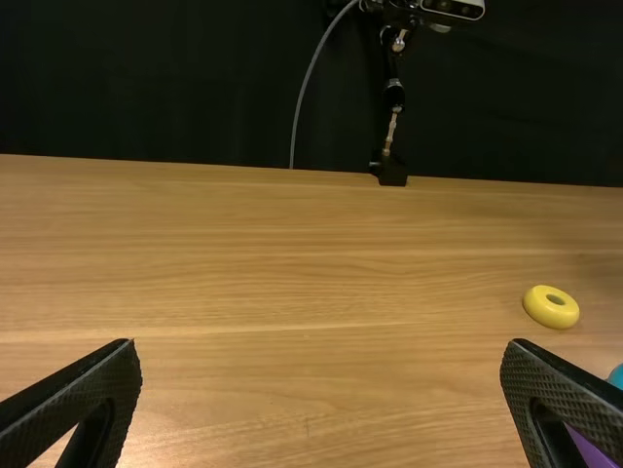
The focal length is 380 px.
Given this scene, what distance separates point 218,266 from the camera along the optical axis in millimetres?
377

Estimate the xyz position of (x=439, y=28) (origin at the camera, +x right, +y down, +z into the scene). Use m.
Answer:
(0.158, -0.258, 0.479)

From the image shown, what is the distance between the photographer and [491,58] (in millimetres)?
667

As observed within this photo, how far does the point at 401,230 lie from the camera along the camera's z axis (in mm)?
492

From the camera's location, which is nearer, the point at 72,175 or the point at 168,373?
the point at 168,373

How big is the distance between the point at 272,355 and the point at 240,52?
47.5cm

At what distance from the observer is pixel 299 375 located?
0.28m

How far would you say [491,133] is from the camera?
29.01 inches

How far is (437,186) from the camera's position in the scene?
0.65 metres

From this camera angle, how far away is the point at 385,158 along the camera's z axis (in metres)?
0.63

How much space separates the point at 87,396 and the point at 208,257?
1.081 ft

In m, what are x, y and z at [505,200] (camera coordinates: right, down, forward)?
(0.320, -0.053, 0.634)

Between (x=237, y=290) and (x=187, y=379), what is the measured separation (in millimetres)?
102

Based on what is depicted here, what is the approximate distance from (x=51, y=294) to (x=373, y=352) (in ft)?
0.89

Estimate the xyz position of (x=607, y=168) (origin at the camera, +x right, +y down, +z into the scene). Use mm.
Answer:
(628, -137, 806)

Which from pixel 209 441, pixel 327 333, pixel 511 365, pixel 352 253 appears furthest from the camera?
pixel 352 253

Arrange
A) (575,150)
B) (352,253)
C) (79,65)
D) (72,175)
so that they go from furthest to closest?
(575,150) > (79,65) > (72,175) > (352,253)

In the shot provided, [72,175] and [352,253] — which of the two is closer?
[352,253]

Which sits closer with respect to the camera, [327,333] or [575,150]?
[327,333]

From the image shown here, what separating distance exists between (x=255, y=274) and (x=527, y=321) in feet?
0.88

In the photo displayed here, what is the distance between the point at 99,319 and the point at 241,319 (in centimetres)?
11.1

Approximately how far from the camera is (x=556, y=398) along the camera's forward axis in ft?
0.21

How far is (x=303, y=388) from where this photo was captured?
0.27 meters
